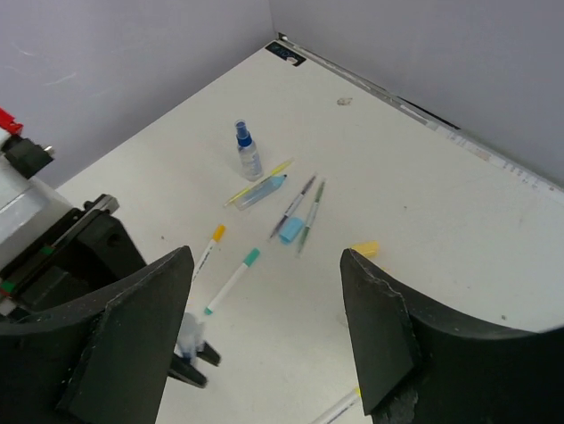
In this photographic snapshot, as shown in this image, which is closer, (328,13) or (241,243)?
(241,243)

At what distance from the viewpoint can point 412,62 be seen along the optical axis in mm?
638

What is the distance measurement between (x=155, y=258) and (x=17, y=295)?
42.4 cm

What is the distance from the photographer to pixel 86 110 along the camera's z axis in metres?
0.67

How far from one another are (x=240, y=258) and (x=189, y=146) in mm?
269

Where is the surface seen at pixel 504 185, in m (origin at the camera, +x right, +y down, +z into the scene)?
(0.368, -0.044, 0.573)

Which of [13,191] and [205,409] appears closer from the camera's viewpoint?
[13,191]

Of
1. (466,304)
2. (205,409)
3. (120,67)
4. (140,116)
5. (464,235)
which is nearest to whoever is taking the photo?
(205,409)

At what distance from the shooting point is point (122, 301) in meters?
0.09

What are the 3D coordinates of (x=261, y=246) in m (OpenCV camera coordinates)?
(-0.033, 0.056, 0.565)

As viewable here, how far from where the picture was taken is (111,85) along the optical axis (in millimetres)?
679

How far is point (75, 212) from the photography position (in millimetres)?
192

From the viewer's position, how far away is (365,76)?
0.75 m

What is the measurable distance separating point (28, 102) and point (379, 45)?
642 millimetres

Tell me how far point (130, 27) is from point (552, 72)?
686 mm

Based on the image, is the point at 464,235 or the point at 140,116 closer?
the point at 464,235

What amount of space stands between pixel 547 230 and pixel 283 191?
416 millimetres

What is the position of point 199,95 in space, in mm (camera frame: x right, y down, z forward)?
(-182, -256, 767)

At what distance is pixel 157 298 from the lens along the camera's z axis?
106 millimetres

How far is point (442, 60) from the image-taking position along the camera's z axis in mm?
593

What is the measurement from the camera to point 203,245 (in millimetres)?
578

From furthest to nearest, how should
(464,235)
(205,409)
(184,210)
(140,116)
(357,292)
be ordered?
1. (140,116)
2. (184,210)
3. (464,235)
4. (205,409)
5. (357,292)

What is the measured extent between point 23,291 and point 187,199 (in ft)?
1.54
